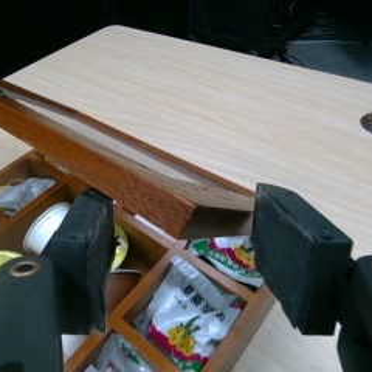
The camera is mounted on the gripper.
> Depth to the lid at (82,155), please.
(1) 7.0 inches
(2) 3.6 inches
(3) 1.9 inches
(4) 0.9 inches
(2)
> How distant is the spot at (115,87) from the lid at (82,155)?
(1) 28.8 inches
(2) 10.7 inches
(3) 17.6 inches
(3)
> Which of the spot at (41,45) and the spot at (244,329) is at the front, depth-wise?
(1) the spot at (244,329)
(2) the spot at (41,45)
(1)
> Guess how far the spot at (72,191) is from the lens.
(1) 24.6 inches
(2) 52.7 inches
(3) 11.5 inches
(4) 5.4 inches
(3)
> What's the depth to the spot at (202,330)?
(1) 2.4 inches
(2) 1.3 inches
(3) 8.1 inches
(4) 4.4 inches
(3)
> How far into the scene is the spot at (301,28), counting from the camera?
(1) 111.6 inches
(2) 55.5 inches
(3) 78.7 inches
(3)
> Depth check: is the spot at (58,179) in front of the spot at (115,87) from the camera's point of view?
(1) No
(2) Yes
(2)
